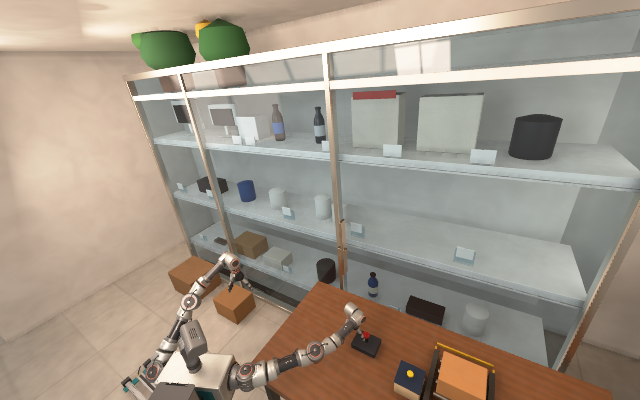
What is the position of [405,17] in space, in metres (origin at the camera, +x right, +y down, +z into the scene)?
(0.700, -1.494, 2.157)

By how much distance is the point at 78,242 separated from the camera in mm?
3474

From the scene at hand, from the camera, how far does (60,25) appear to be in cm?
196.0

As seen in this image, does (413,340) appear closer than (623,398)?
Yes

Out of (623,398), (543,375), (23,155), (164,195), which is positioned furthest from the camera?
(164,195)

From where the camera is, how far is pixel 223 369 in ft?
4.442

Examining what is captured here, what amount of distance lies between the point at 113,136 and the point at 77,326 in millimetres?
2446

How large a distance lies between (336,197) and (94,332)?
3388mm

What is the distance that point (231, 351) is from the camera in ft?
8.938

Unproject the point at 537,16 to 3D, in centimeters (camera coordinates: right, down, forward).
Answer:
(86.7, -73.2, 105.1)

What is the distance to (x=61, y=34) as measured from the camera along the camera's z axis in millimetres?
2243

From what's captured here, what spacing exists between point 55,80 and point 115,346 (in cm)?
311.1

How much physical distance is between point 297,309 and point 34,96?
3.713m

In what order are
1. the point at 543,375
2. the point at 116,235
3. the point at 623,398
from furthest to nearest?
the point at 116,235
the point at 623,398
the point at 543,375

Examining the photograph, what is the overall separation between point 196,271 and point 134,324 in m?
0.874

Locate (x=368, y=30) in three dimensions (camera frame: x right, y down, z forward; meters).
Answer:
(0.431, -1.506, 2.341)

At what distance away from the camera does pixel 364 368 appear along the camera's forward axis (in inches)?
65.65

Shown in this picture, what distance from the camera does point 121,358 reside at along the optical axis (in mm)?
2768

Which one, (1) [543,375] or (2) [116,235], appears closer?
(1) [543,375]

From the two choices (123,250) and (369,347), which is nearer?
(369,347)

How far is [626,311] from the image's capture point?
2201 mm

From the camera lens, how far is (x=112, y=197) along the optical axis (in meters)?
3.714

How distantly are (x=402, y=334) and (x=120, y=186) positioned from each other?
4.101 metres
